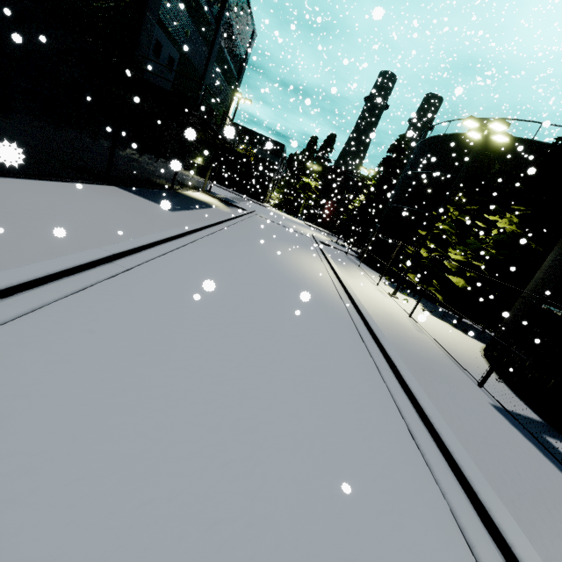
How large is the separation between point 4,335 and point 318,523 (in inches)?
172

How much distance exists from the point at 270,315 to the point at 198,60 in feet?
62.6

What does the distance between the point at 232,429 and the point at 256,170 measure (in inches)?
2078

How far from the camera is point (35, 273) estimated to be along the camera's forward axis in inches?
179

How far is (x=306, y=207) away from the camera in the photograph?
55.2 metres

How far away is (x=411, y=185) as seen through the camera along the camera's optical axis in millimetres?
24562

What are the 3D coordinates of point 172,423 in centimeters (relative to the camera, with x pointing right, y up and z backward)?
(-130, -172, -338)

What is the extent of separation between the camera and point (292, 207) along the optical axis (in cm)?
5616

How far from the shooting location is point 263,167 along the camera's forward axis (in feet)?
168

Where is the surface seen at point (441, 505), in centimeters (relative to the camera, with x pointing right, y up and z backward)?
(220, -309, -387)

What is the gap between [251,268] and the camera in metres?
10.9

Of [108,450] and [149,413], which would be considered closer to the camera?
[108,450]

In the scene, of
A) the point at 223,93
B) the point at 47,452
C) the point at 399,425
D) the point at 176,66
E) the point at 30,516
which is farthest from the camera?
the point at 223,93

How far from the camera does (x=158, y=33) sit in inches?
528

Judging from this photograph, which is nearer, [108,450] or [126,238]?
[108,450]

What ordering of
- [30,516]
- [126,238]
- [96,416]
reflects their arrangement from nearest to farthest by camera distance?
[30,516] → [96,416] → [126,238]

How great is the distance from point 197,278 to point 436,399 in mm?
7018

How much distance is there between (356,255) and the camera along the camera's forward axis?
105 ft

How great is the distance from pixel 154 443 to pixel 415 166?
1112 inches

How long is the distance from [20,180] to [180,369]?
9.76 meters

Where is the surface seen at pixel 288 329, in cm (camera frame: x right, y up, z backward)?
(19, -124, -712)

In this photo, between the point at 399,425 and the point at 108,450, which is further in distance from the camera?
the point at 399,425

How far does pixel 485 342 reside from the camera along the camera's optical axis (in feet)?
50.8
